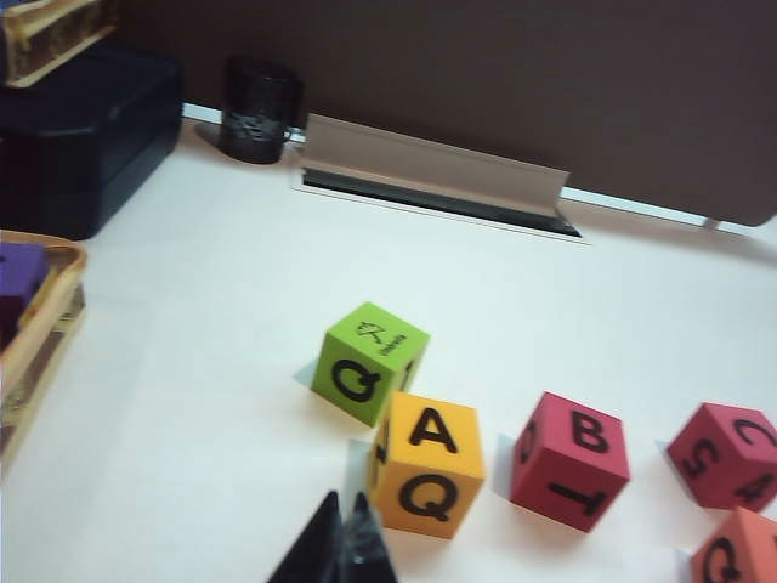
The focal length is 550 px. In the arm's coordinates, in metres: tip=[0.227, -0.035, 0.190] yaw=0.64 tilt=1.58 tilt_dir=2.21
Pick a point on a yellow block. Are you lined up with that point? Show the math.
Yellow block: pixel (427, 465)
Spot straight below the gripper: below the picture
Error right in the picture ≈ 0.050 m
Error up in the picture ≈ 0.135 m
Picture right, in the arm's axes = (cos(yaw), sin(yaw)) = (cos(0.64), sin(0.64)) = (0.802, 0.597)
Picture up, in the arm's axes = (-sin(yaw), cos(yaw)) = (-0.597, 0.802)
Move = error right × picture right + error up × picture up = 0.050 × (0.802, 0.597) + 0.135 × (-0.597, 0.802) = (-0.040, 0.138) m
New position = tip + move = (0.227, -0.035) + (-0.040, 0.138) = (0.187, 0.103) m
Length of the move = √((-0.040)² + 0.138²) = 0.144 m
Lined up (within 0.02 m)? 0.144 ≥ 0.02, so no
